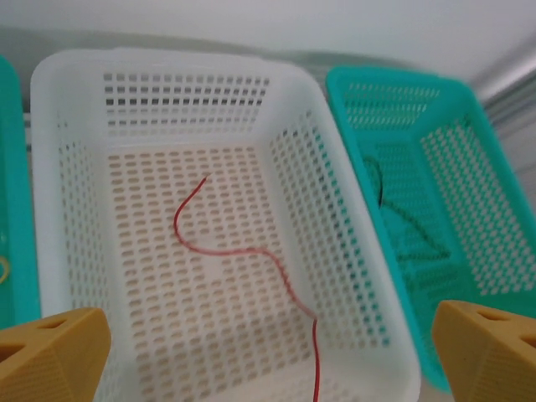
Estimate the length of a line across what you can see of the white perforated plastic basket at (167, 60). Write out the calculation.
Actual size ≈ 27.0 cm
Edge pixels: (35, 225), (371, 225)
Size in the image = 371 − 35 = 336 px
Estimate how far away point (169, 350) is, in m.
0.299
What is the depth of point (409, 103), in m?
0.474
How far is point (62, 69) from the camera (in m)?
0.257
